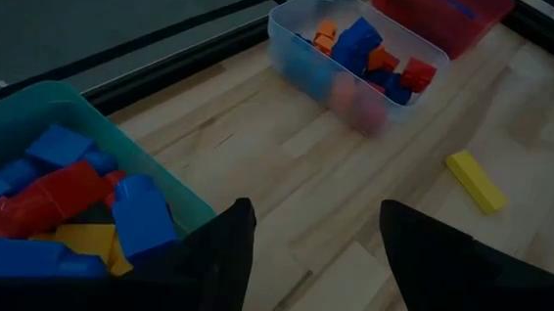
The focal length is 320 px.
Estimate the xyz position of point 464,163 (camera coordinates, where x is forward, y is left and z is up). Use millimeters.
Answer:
(339, -208, -9)

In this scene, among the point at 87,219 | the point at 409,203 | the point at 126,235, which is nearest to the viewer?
the point at 126,235

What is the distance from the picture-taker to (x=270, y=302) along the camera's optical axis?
247mm

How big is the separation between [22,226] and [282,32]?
0.277 m

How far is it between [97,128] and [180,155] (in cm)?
7.4

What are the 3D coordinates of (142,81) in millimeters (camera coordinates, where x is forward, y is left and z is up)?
(328, 136, 75)

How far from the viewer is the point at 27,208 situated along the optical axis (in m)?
0.212

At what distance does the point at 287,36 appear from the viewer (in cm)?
34.0

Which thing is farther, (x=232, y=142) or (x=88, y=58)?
(x=88, y=58)

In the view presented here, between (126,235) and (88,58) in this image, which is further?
(88,58)

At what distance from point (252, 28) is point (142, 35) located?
1.481 metres

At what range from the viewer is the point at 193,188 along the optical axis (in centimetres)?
29.1

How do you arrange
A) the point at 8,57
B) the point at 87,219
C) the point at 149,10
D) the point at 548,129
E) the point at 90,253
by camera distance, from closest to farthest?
the point at 90,253
the point at 87,219
the point at 548,129
the point at 8,57
the point at 149,10

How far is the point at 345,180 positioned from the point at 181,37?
5.307 feet

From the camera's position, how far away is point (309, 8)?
1.324 ft

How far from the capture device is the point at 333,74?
329 mm

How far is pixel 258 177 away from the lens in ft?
1.006

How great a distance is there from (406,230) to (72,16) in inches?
79.93

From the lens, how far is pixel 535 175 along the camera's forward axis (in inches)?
14.38

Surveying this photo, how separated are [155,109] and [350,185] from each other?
215mm

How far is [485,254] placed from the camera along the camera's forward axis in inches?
2.54

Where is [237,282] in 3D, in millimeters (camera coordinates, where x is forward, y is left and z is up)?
(82, 10, -33)
